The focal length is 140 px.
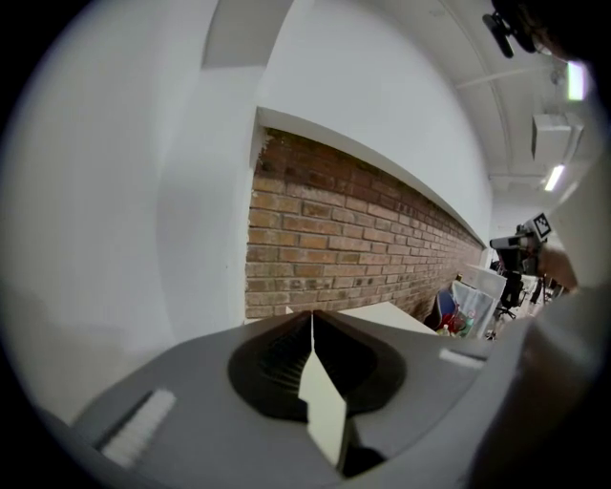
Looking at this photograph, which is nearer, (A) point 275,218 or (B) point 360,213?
(A) point 275,218

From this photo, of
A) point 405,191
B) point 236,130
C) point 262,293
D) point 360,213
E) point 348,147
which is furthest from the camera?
point 405,191

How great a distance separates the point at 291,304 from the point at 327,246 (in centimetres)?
27.2

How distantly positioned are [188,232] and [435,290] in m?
1.82

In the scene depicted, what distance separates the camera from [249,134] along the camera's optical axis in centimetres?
27.5

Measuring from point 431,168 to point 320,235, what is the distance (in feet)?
2.10

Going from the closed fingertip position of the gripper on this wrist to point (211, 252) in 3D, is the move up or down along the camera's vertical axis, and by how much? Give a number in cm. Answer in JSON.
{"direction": "up", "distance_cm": 3.6}

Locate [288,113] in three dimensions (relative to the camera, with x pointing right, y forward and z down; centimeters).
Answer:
(-4.7, 27.3, -31.4)

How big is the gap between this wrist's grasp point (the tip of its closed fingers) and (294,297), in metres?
0.47

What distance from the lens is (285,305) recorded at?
1.768ft

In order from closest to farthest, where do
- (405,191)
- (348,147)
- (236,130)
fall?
(236,130)
(348,147)
(405,191)

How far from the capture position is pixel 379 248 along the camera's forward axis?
67.1 centimetres

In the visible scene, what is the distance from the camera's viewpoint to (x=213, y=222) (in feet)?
0.78

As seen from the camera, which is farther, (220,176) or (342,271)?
(342,271)

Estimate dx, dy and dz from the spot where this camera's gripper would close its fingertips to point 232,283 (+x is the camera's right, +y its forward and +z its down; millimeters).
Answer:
(-183, 193, 38)

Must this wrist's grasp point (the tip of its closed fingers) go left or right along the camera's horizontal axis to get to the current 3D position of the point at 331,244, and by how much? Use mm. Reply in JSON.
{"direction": "right", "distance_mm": 86}

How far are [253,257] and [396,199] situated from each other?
72.3cm

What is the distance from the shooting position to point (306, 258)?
53.5 centimetres

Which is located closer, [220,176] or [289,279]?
[220,176]

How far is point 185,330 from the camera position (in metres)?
0.24

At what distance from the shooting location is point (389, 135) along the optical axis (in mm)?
388

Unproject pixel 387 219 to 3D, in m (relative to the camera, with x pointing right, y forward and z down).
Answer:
(0.391, 0.654, -0.121)

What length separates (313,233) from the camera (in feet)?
1.72

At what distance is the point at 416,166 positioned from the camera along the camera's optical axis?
1.532 ft

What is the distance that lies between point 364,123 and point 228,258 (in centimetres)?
52.2

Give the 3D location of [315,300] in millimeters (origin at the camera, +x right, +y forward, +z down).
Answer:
(31, 586, 242)

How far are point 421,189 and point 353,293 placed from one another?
2.089 feet
